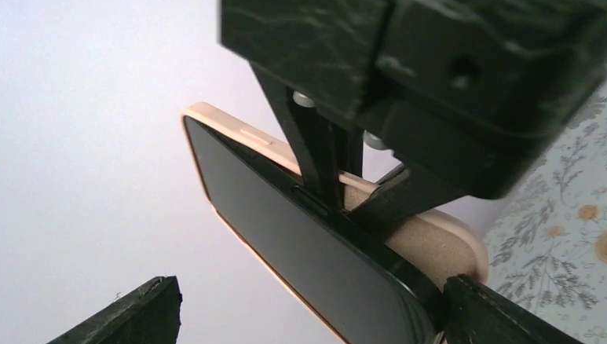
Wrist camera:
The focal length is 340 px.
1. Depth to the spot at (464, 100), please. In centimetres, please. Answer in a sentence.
The distance from the camera to the spot at (464, 100) is 4.0 cm.
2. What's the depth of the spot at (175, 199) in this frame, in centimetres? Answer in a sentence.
In camera coordinates, the spot at (175, 199) has a depth of 43.0 cm.
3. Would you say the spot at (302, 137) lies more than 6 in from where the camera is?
Nope
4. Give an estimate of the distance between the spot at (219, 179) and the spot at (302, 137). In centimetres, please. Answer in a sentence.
The spot at (302, 137) lies at a distance from the spot at (219, 179) of about 8.0 cm.
